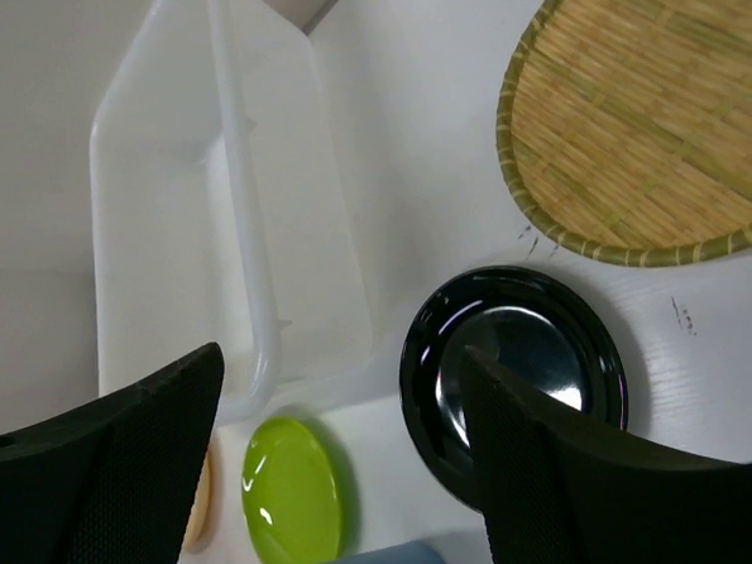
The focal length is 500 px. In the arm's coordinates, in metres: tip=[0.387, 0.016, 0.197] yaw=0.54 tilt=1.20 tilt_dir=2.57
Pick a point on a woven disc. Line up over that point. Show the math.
Woven disc: at (638, 132)
Going straight down, the gripper lands at: (587, 353)
Gap right in the picture: about 0.030 m
Gap up in the picture: about 0.114 m
Picture right, in the arm's axes = (cos(yaw), sin(yaw)) = (cos(0.54), sin(0.54)) = (0.858, 0.514)
Picture up, in the arm's axes = (-sin(yaw), cos(yaw)) = (-0.514, 0.858)
Move = gap right * picture right + gap up * picture up = 0.030 * (0.858, 0.514) + 0.114 * (-0.514, 0.858) = (-0.033, 0.113) m
Goal = tip + move = (0.387, 0.016) + (-0.033, 0.113) = (0.354, 0.129) m
Length of the move = sqrt((-0.033)^2 + 0.113^2) = 0.118 m
Lined up to begin with (within 0.02 m)? 0.118 >= 0.02, so no
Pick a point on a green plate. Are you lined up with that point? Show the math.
Green plate: at (291, 491)
Going straight down, the gripper lands at: (587, 353)
Gap right in the picture: about -0.278 m
Gap up in the picture: about -0.129 m
Picture right, in the arm's axes = (cos(yaw), sin(yaw)) = (cos(0.54), sin(0.54)) = (0.858, 0.514)
Picture up, in the arm's axes = (-sin(yaw), cos(yaw)) = (-0.514, 0.858)
Move = gap right * picture right + gap up * picture up = -0.278 * (0.858, 0.514) + (-0.129) * (-0.514, 0.858) = (-0.172, -0.254) m
Goal = tip + move = (0.387, 0.016) + (-0.172, -0.254) = (0.215, -0.238) m
Length of the move = sqrt((-0.172)^2 + (-0.254)^2) = 0.307 m
Lined up (within 0.02 m)? 0.307 >= 0.02, so no
